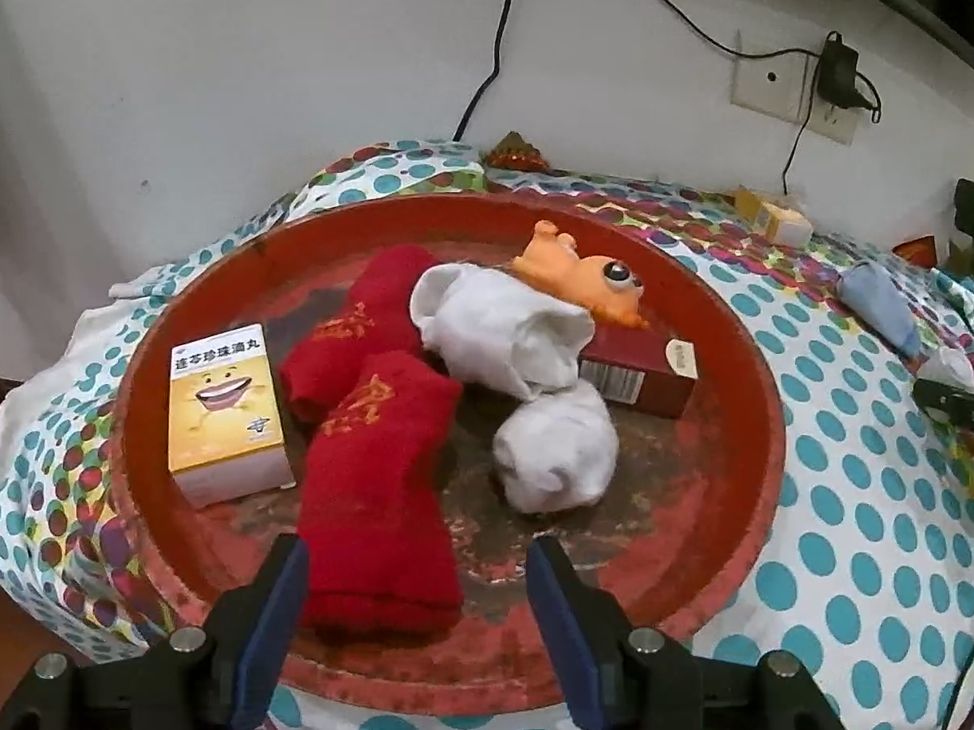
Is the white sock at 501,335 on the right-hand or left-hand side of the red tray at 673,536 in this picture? left
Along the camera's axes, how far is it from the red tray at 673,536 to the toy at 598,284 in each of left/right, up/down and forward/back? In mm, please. left by 14, up by 117, forward by 53
